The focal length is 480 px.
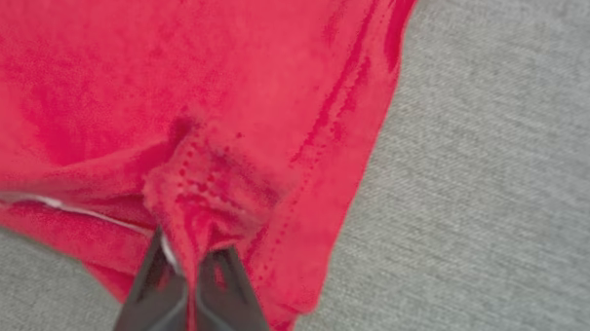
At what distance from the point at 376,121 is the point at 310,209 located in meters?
0.032

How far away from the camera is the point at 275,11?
15.2 cm

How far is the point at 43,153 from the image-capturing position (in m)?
0.130

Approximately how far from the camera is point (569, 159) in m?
0.148

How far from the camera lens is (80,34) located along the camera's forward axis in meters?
0.144

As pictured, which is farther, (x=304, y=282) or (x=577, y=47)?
(x=577, y=47)

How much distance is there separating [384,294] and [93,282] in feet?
0.255

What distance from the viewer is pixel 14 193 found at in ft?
0.392

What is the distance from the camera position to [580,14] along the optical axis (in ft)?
0.537

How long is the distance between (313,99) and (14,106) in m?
0.091

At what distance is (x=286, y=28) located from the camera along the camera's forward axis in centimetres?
15.0

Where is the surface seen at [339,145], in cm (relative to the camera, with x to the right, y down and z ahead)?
(1.2, -0.5, 13.9)

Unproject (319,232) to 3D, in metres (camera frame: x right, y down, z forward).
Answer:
(0.006, 0.018, 0.132)

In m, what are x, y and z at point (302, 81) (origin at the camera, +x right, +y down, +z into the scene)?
(0.002, -0.024, 0.145)

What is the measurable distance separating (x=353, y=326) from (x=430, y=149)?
2.07 inches

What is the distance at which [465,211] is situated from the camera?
0.141m

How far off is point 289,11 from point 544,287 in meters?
0.102

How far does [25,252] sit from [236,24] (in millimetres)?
93

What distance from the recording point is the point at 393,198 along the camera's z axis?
0.457 ft
